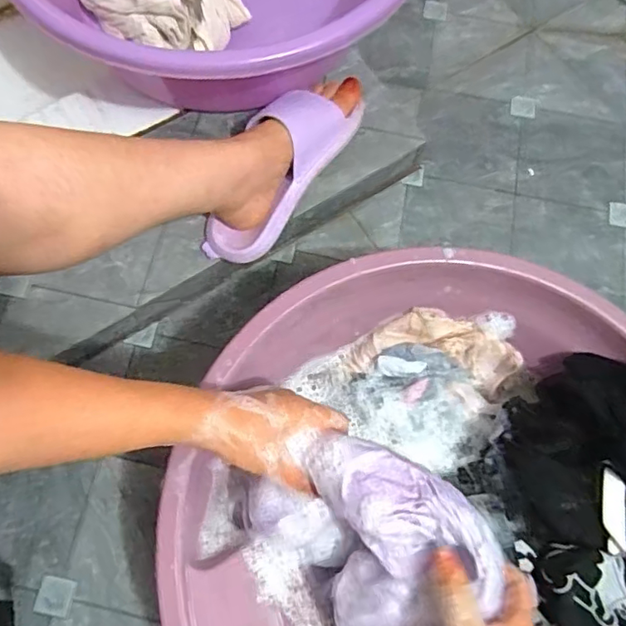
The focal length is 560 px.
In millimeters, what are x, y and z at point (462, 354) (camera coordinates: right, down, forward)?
(153, 39, 592)

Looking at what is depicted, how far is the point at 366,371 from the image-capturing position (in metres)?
0.61

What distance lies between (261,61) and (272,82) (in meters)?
0.12

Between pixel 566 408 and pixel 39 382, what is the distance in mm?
438

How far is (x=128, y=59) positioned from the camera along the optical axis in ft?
1.63

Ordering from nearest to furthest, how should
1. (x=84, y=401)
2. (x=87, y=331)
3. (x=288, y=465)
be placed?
(x=84, y=401)
(x=288, y=465)
(x=87, y=331)

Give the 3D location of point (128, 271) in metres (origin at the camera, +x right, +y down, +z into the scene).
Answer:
(-0.208, -0.050, 0.612)

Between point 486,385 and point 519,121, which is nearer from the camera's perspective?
point 486,385

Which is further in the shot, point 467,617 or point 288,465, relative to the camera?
point 288,465

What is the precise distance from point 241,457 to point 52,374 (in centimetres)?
14.7

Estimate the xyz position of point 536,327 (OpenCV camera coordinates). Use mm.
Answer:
(221, 11, 573)

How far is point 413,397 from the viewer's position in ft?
1.91

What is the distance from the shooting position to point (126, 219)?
0.46 meters

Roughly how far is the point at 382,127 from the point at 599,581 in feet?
1.65

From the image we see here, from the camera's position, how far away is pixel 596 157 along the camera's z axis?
76.1 centimetres

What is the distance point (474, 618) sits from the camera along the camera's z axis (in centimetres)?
37.2

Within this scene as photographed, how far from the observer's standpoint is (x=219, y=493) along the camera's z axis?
0.51m

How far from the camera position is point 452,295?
0.56m

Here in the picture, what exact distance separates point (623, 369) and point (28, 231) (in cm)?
51.5

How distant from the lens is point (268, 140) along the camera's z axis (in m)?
0.56

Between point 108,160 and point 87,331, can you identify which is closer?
point 108,160

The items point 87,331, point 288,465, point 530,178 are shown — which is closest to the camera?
point 288,465

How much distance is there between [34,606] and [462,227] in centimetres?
63.9
